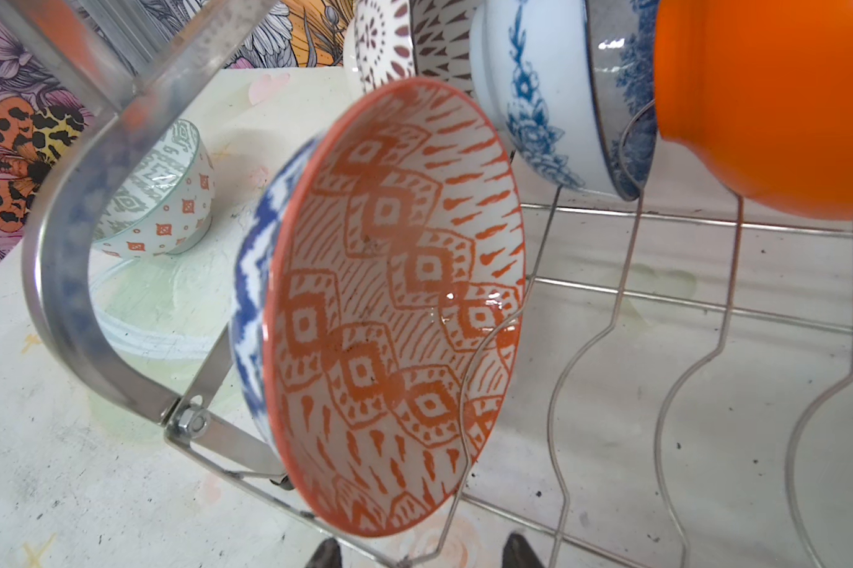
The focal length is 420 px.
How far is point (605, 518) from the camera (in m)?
0.17
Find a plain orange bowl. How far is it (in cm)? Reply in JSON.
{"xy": [788, 51], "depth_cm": 10.6}
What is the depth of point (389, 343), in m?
0.17
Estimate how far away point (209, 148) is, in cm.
41.6
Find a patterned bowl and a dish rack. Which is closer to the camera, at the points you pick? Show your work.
Patterned bowl: pixel (383, 257), depth: about 16.1 cm
Dish rack: pixel (135, 103), depth: about 12.4 cm
Comparison: 12.4 < 16.1
Closer: dish rack
